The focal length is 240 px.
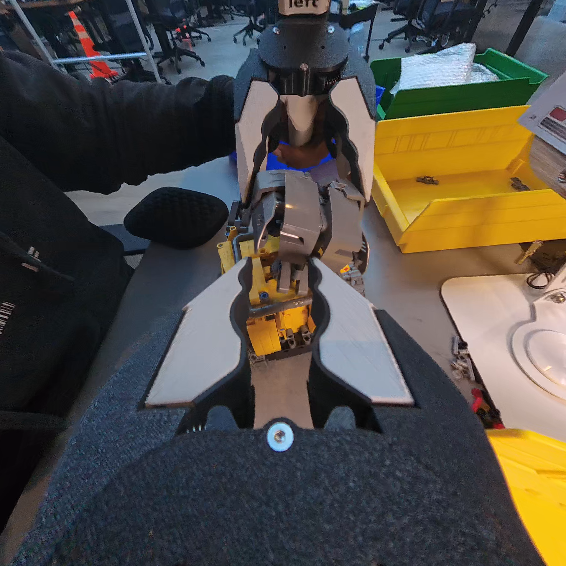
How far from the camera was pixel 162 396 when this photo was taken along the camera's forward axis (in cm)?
6.3

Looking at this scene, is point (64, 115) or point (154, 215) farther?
point (154, 215)

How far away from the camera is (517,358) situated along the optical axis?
25.2 centimetres

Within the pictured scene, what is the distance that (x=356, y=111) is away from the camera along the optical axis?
0.180 m

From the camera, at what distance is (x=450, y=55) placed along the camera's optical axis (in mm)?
516

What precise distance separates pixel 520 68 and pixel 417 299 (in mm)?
588

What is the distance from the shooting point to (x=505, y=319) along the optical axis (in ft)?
0.922

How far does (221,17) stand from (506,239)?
22.631 ft

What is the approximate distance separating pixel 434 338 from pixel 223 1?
7131mm

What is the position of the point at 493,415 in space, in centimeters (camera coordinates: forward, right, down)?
(22.5, 20.0, 12.5)

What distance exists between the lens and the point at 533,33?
3181mm

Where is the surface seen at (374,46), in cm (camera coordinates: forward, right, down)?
(338.8, 130.2, -337.1)

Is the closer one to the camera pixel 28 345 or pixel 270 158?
pixel 28 345

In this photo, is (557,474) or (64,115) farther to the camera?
(64,115)

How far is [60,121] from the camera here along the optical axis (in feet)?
0.928

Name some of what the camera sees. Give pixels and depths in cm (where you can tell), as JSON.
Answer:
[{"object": "green bin", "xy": [459, 91], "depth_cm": 45.8}, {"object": "yellow bin", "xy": [459, 195]}]

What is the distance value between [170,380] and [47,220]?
1.061 ft

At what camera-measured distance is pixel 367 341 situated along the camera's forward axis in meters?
0.080
